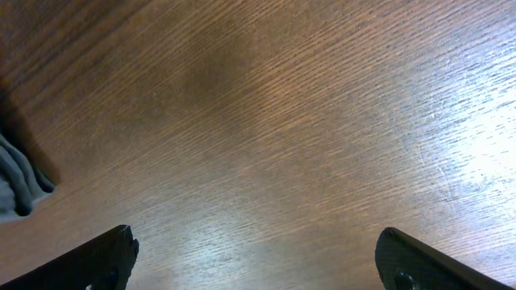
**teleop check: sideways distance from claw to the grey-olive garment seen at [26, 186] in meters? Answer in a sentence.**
The off-center distance of the grey-olive garment from the gripper centerline is 0.204 m to the left.

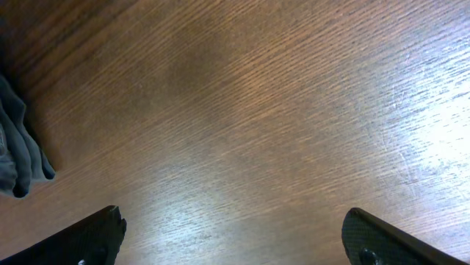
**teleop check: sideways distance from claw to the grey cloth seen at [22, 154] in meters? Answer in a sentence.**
The off-center distance of the grey cloth seen at [22, 154] from the gripper centerline is 0.196 m to the left.

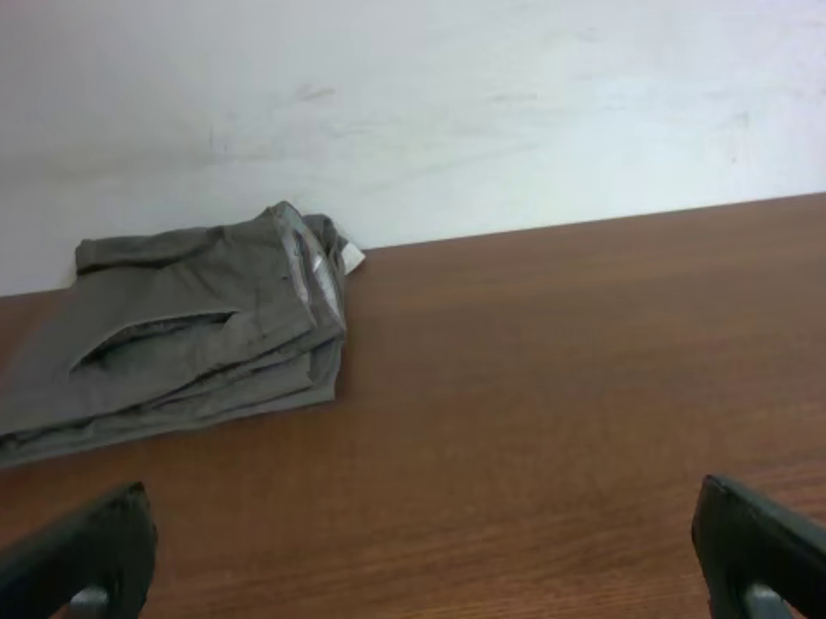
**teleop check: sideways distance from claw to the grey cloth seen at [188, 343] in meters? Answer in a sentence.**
The off-center distance of the grey cloth from the gripper centerline is 0.178 m to the left.

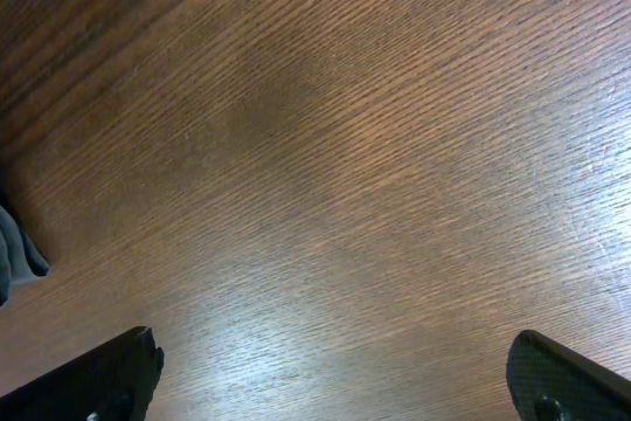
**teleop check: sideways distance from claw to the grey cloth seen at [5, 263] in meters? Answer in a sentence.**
The off-center distance of the grey cloth from the gripper centerline is 0.198 m to the left.

